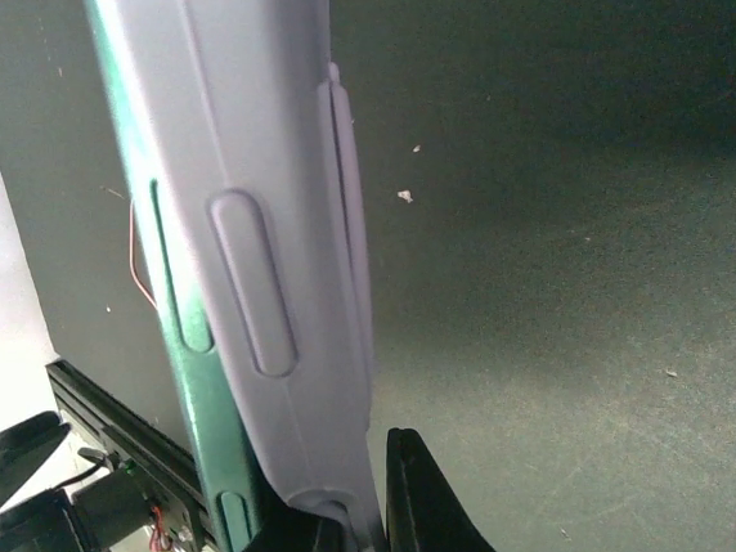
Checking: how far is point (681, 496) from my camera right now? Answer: Approximately 151 mm
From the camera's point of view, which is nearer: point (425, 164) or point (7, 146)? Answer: Point (425, 164)
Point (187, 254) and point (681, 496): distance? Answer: Approximately 164 mm
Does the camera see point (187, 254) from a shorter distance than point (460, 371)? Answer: Yep
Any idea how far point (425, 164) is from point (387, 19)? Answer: Approximately 50 mm
